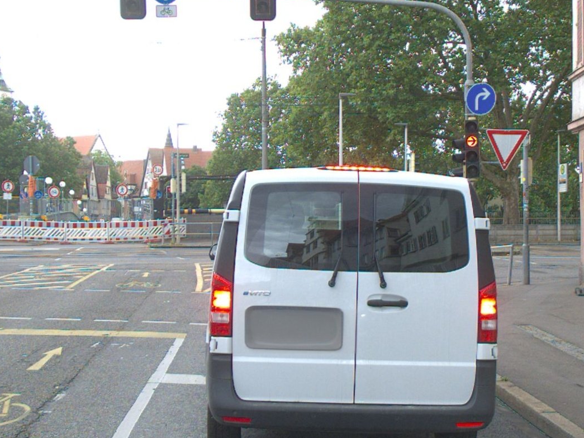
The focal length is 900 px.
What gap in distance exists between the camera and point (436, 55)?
46.4 meters

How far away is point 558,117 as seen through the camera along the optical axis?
1923 centimetres

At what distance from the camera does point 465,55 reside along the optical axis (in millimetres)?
46287

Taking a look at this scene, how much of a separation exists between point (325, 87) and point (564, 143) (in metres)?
23.4

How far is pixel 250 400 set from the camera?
510cm

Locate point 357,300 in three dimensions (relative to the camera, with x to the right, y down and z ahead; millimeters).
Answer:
(378, 446, 5135)

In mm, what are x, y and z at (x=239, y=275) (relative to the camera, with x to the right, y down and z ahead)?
(-295, 304, 5083)

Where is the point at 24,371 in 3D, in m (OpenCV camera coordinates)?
(-2.84, 1.54, 9.62)

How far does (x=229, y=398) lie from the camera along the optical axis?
16.7 ft

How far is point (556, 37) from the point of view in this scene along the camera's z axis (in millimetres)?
19435

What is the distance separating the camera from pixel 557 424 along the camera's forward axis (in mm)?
6948

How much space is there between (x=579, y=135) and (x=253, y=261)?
14230 millimetres

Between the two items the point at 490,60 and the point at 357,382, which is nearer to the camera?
the point at 357,382

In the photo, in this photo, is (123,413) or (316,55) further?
(316,55)

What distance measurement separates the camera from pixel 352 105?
138ft

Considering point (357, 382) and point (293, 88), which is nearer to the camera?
point (357, 382)

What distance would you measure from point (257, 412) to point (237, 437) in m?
0.18

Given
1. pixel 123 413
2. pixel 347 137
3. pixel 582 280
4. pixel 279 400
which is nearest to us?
pixel 279 400

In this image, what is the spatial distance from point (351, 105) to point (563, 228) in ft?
77.6

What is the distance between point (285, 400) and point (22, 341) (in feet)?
24.7

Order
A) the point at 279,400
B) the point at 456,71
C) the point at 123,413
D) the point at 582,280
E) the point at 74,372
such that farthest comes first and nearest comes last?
the point at 456,71
the point at 582,280
the point at 74,372
the point at 123,413
the point at 279,400

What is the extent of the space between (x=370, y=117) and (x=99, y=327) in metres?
29.7

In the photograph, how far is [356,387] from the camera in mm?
5153
